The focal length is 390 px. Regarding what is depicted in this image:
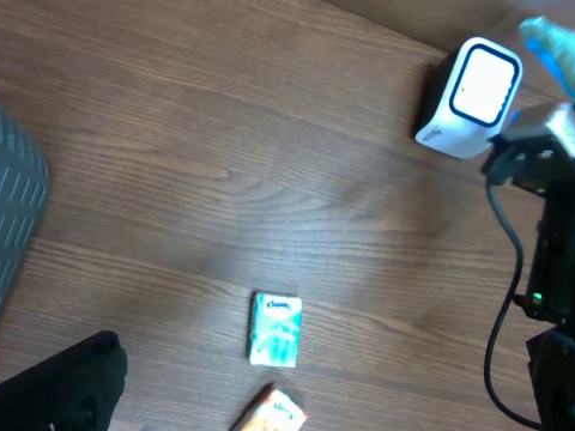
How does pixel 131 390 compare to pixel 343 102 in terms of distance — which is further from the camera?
pixel 343 102

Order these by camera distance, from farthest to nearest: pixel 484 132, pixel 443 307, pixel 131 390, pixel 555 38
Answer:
1. pixel 443 307
2. pixel 484 132
3. pixel 131 390
4. pixel 555 38

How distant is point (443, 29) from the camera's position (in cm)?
49.0

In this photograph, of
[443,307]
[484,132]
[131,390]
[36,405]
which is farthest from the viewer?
[443,307]

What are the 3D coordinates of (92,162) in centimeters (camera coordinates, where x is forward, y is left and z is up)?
(42.8, 20.7, 5.7)

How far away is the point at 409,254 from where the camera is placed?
48.9 centimetres

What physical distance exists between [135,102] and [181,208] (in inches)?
5.09

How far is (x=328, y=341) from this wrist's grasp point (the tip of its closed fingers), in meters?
0.38

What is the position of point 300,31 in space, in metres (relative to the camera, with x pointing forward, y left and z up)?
(0.491, -0.017, 0.232)

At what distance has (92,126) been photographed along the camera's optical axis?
1.418 feet

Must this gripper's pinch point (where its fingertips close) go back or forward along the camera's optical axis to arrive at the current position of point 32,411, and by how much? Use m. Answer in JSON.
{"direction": "back", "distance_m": 0.025}

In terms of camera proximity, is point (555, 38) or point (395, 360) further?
point (395, 360)

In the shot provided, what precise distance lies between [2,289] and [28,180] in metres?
0.11

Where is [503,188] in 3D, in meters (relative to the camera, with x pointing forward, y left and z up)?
(0.527, -0.305, 0.038)

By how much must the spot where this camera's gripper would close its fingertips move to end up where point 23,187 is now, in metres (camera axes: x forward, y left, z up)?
(0.235, 0.220, 0.057)

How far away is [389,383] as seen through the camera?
46.6 cm

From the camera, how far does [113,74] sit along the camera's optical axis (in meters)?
0.44

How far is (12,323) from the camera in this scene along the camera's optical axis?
1.310 ft

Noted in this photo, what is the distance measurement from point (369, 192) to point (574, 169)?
240 millimetres

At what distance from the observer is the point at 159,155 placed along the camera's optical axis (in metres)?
0.44

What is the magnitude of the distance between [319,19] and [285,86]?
105 millimetres

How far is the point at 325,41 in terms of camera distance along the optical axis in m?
0.50

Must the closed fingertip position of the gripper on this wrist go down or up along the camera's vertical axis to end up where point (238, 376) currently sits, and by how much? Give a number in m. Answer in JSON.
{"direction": "down", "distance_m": 0.145}

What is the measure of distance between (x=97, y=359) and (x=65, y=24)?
0.47 metres

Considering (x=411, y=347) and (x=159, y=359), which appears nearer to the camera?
(x=159, y=359)

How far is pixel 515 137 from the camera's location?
11.11 inches
